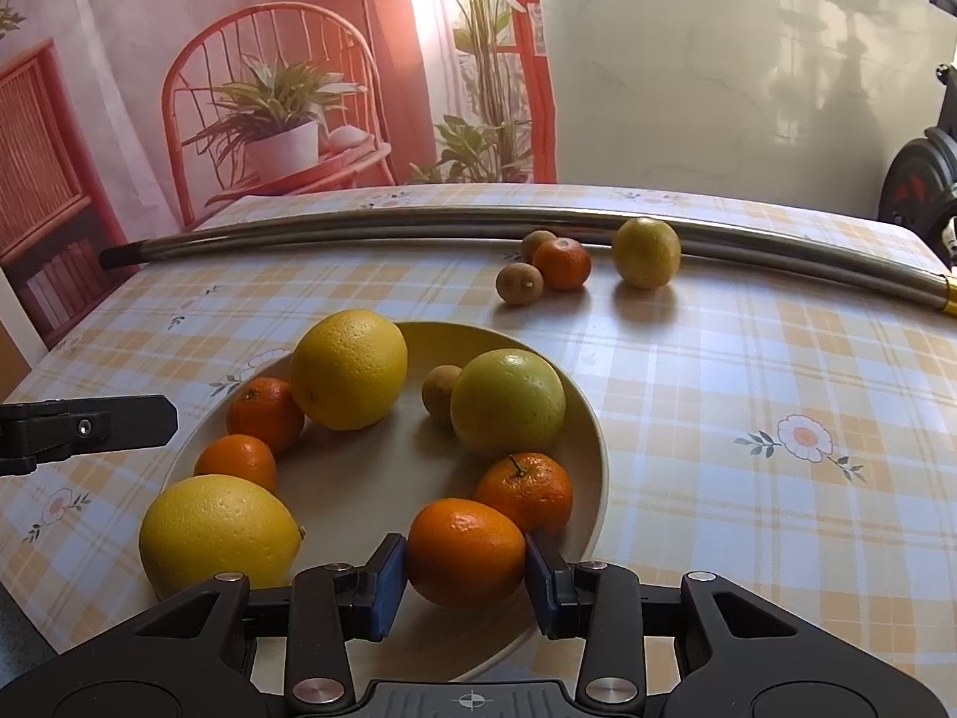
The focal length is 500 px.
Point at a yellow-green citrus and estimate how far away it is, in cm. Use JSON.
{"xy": [646, 253], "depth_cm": 27.7}
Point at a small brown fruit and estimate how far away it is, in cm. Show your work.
Location: (441, 393)
Endpoints: (433, 418), (444, 365)
Apparent size = √((444 - 433)² + (418 - 365)²) = 54 px
Actual size ≈ 2.5 cm
Distance = focal length × actual size / apparent size = 500 × 2.5 / 54 = 23.1 cm
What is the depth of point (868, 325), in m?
0.25
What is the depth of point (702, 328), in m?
0.27
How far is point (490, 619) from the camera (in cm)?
14.6
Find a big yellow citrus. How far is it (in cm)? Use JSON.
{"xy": [349, 369], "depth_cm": 20.7}
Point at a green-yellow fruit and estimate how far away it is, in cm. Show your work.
Location: (509, 403)
Endpoints: (450, 408), (565, 395)
Apparent size = √((565 - 450)² + (408 - 395)²) = 116 px
Actual size ≈ 4.6 cm
Distance = focal length × actual size / apparent size = 500 × 4.6 / 116 = 19.8 cm
